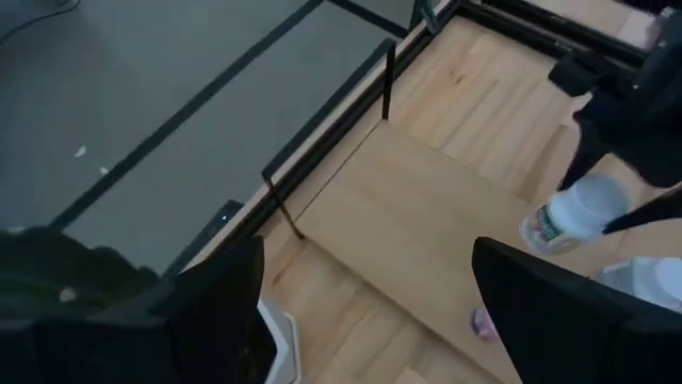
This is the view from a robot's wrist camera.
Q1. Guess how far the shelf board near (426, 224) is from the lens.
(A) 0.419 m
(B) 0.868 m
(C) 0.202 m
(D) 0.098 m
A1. (A) 0.419 m

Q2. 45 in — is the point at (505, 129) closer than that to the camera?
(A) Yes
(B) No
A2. (A) Yes

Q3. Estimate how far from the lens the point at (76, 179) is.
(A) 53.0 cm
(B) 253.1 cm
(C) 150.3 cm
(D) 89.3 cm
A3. (C) 150.3 cm

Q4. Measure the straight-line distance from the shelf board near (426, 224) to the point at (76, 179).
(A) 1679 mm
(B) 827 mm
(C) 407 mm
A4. (A) 1679 mm

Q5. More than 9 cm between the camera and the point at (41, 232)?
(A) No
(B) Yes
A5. (B) Yes

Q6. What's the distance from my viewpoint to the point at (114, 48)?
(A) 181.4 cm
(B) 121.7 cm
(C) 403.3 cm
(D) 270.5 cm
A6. (A) 181.4 cm

